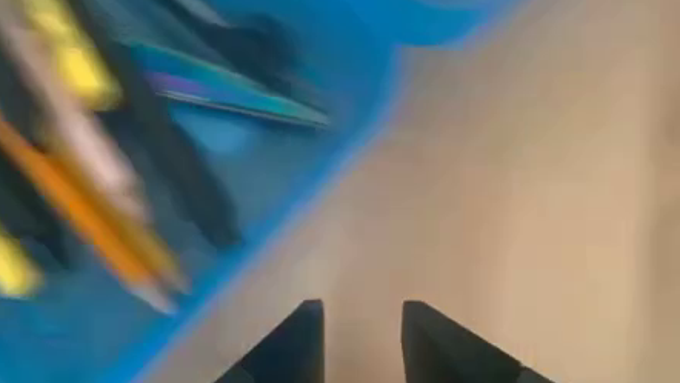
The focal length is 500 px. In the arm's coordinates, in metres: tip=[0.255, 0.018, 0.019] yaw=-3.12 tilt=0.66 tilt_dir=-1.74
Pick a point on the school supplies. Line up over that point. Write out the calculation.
School supplies: at (10, 145)
Spot straight below the gripper: (338, 349)
Offset right in the picture ≈ -0.081 m
Offset up in the picture ≈ 0.044 m
Picture right, in the arm's axes = (cos(yaw), sin(yaw)) = (cos(-3.12), sin(-3.12)) = (-1.000, -0.022)
Picture up, in the arm's axes = (-sin(yaw), cos(yaw)) = (0.022, -1.000)
Move = offset right × picture right + offset up × picture up = -0.081 × (-1.000, -0.022) + 0.044 × (0.022, -1.000) = (0.082, -0.042) m
Target = tip + move = (0.255, 0.018) + (0.082, -0.042) = (0.337, -0.024) m
Length of the move = √(0.082² + (-0.042)²) = 0.092 m
Lined up already (within 0.02 m)? 0.092 ≥ 0.02, so no
